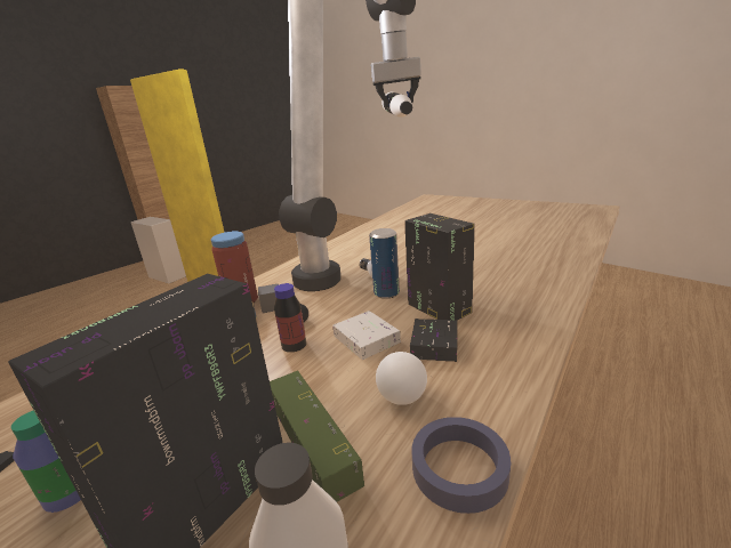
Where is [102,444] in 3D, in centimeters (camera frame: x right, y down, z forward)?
(-18.5, 12.0, 27.8)

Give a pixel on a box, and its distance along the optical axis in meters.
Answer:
(440, 265), 0.657 meters

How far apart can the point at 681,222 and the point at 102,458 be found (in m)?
2.862

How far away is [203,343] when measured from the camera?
335 millimetres

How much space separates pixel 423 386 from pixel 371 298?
32.7 centimetres

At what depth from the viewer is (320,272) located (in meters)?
0.861

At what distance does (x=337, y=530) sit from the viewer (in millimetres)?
234

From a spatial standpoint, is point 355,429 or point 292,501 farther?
point 355,429

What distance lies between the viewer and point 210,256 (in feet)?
6.003

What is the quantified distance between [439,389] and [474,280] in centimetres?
36.2

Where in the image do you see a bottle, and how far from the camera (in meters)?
[41, 465], 0.391 meters

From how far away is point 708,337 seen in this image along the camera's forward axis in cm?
181.5

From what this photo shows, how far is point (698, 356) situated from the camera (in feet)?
5.567

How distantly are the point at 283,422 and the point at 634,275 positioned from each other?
2.636m

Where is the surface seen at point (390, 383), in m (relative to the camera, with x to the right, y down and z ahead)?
(0.030, 0.134, 0.487)

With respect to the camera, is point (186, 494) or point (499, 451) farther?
point (499, 451)

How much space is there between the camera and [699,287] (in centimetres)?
224.7

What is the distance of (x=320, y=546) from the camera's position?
0.726ft

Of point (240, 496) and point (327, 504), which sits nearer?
point (327, 504)
